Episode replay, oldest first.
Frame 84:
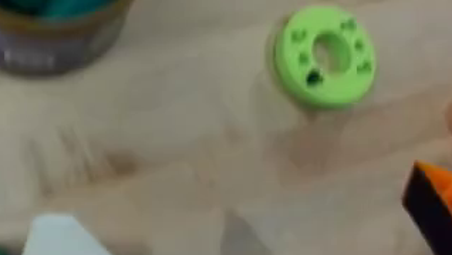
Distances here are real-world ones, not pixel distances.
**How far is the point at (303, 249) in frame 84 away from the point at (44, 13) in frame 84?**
It's about 261 millimeters.

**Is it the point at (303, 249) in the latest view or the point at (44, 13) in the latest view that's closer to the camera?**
Pretty sure it's the point at (44, 13) in the latest view.

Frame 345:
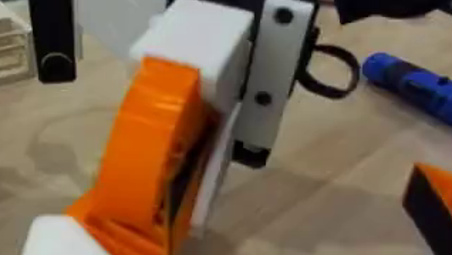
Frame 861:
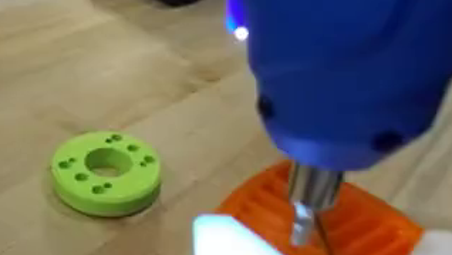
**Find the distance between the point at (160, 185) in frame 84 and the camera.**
The camera is 387 millimeters from the point at (160, 185) in frame 84.

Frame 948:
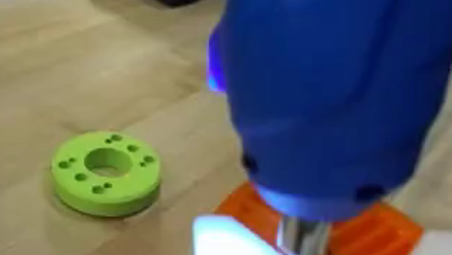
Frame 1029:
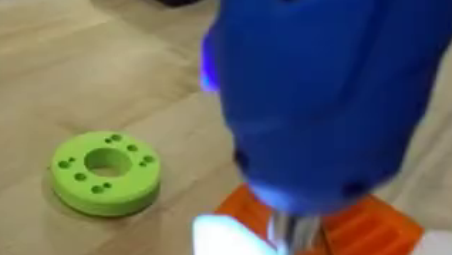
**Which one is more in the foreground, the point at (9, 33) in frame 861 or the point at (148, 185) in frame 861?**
The point at (148, 185) in frame 861 is nearer.

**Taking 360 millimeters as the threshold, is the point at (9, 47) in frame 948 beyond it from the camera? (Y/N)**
Y.

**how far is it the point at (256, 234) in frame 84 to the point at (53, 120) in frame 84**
Estimated: 178 millimeters.

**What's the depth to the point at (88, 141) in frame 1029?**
I'd estimate 423 millimeters.

